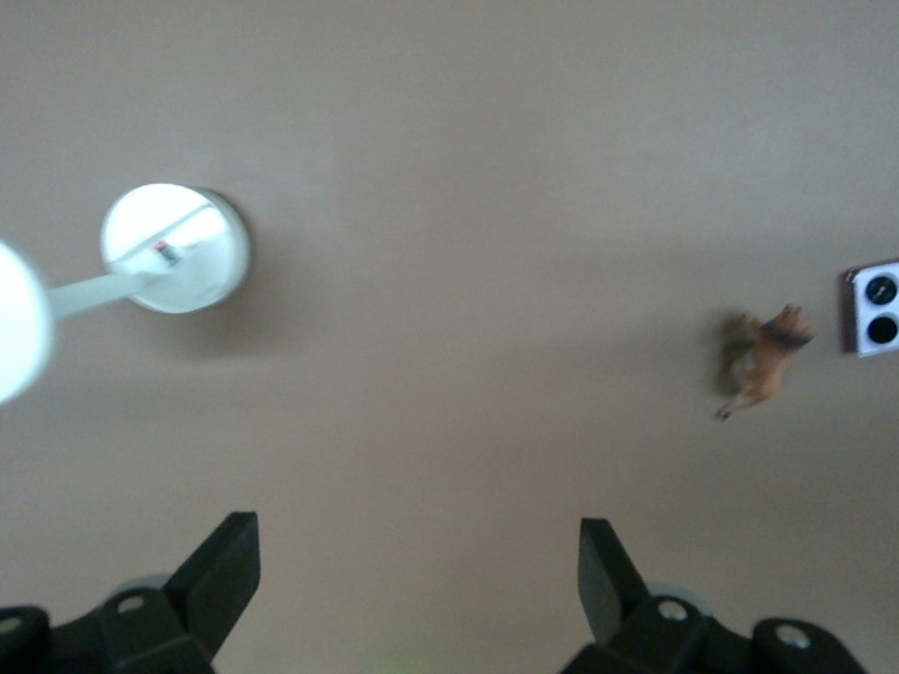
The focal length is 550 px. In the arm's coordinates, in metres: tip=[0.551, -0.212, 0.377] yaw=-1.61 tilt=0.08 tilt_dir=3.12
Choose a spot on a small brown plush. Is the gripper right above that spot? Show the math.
Small brown plush: at (778, 337)
Where the gripper would land: (443, 340)
Offset right in the image ≈ 0.302 m
Offset up in the image ≈ 0.006 m
Image right, in the arm's axes = (cos(yaw), sin(yaw)) = (cos(-1.61), sin(-1.61)) = (-0.039, -0.999)
Image up, in the arm's axes = (-sin(yaw), cos(yaw)) = (0.999, -0.039)
Move = offset right × image right + offset up × image up = 0.302 × (-0.039, -0.999) + 0.006 × (0.999, -0.039) = (-0.006, -0.302) m
New position = tip + move = (0.551, -0.212) + (-0.006, -0.302) = (0.545, -0.514) m
Length of the move = √((-0.006)² + (-0.302)²) = 0.302 m
Lined up (within 0.02 m)? 0.302 ≥ 0.02, so no
